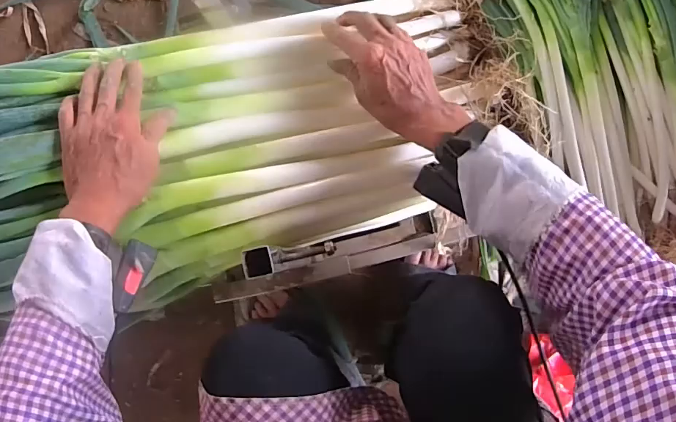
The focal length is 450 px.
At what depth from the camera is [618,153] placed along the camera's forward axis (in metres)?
0.692

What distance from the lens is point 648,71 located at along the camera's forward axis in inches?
24.48

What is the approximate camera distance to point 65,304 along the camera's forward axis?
28.9cm

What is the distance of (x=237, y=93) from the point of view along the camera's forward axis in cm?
45.5

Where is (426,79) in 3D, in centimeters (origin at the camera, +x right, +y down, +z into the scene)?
(8.8, -12.4, 41.8)

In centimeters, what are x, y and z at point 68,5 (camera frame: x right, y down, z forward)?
(-66.2, -50.1, 88.5)

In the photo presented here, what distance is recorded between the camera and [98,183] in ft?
1.179

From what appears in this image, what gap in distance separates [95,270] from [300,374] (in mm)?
179

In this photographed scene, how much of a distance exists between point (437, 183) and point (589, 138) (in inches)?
17.64

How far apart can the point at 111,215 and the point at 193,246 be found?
0.094 m

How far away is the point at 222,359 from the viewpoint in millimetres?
334

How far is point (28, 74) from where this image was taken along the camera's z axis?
40.1 centimetres

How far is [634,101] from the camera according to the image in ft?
2.259

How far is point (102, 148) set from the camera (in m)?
0.365

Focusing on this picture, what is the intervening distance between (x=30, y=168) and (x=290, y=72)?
298mm

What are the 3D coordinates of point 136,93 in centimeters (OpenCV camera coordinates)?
(-19.8, -11.4, 40.1)

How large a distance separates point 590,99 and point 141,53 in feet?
2.298
